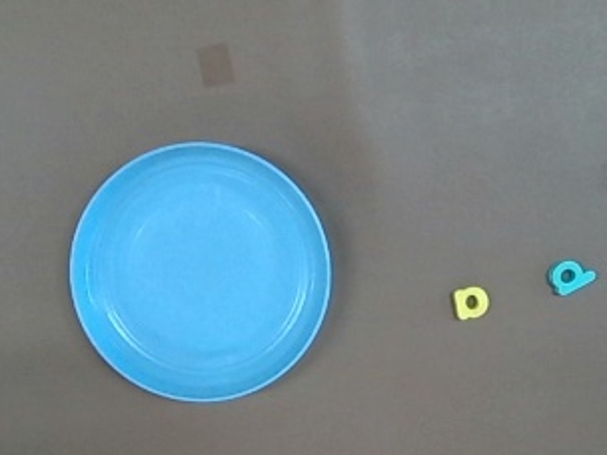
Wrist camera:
- the blue plate located at (x=200, y=270) width, estimated: 19.8 centimeters.
